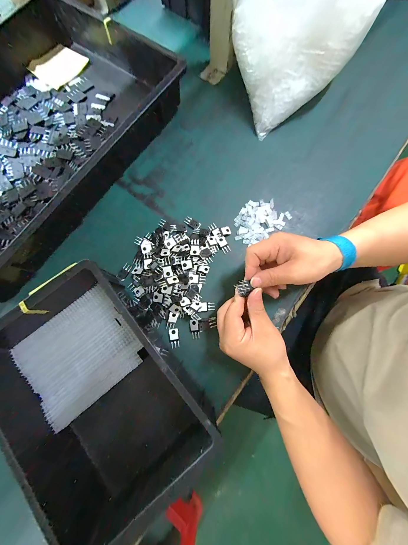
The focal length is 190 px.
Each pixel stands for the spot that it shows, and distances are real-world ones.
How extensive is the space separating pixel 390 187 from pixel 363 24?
0.595 m

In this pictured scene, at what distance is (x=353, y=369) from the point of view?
0.954 feet

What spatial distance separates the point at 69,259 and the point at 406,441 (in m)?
0.524

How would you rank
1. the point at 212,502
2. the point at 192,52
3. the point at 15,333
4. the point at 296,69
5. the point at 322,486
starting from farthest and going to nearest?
1. the point at 212,502
2. the point at 192,52
3. the point at 296,69
4. the point at 15,333
5. the point at 322,486

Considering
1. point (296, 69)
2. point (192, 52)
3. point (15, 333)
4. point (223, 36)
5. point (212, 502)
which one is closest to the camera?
point (15, 333)

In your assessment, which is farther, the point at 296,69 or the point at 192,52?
the point at 192,52

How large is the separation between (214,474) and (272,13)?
1538 millimetres

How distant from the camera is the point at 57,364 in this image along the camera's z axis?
0.294 metres

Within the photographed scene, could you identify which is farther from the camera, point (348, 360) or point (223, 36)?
point (223, 36)

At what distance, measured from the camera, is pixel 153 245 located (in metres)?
0.338

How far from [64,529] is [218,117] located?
2.172 ft

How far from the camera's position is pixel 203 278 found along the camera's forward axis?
1.075ft

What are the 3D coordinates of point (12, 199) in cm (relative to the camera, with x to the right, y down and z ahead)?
(-36.3, -13.8, 35.7)

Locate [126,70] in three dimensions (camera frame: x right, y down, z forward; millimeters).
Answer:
(-173, -454, 423)

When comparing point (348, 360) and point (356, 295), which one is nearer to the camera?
point (348, 360)

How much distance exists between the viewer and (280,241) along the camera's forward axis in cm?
24.3

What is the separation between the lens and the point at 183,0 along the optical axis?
0.462 meters

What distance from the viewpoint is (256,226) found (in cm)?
34.8

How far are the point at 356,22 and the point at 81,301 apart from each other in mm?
618

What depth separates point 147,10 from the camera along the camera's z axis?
0.503 metres

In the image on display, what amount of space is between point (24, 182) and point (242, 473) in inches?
57.07

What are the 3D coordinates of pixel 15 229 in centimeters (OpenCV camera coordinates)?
(-35.2, -8.1, 35.2)

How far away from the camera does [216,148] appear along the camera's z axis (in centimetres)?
38.9
